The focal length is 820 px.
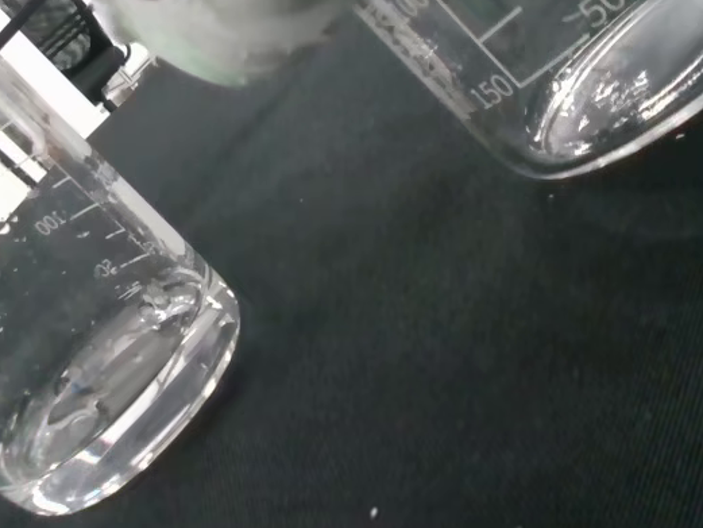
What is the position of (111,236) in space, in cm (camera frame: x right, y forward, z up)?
(-4.8, 16.7, 0.5)

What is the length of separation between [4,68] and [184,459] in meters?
0.082

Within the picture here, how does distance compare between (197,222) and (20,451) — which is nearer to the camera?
(20,451)

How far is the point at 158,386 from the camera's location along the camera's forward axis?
16.6 cm

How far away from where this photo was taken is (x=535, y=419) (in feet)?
0.364

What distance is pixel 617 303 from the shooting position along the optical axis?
118 millimetres

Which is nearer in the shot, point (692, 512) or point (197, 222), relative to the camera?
point (692, 512)

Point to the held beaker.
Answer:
[590,39]

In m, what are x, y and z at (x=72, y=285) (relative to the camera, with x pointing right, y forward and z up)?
(-0.054, 0.162, -0.004)

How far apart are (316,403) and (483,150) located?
69 millimetres

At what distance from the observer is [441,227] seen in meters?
0.165

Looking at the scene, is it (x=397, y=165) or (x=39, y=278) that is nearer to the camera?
(x=39, y=278)

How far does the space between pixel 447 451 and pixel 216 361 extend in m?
0.071

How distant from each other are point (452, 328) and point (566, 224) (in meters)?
0.026

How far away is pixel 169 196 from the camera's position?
1.012ft

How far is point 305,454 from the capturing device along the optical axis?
0.137 metres

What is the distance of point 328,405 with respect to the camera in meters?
0.143

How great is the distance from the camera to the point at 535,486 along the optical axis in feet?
0.337
